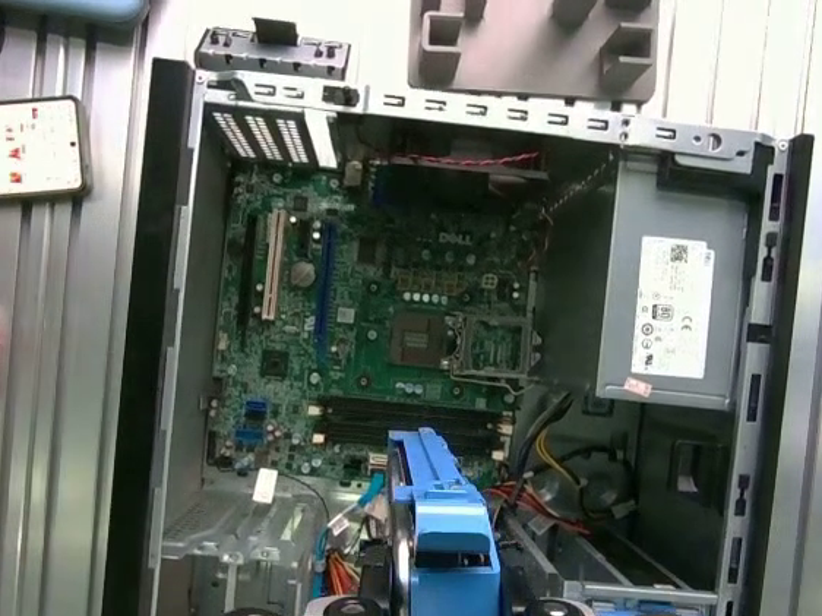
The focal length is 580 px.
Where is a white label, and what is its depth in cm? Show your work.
Pixel: (676, 269)
Endpoints: (667, 375), (679, 241)
Size in pixels = sqrt((679 - 667)^2 + (375 - 241)^2) = 135 px
Actual size: about 7.6 cm
Depth = focal length * actual size / size in pixels = 580 * 7.6 / 135 = 32.7 cm
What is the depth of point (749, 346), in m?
0.318
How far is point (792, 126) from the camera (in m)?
0.487
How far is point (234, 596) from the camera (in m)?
0.325
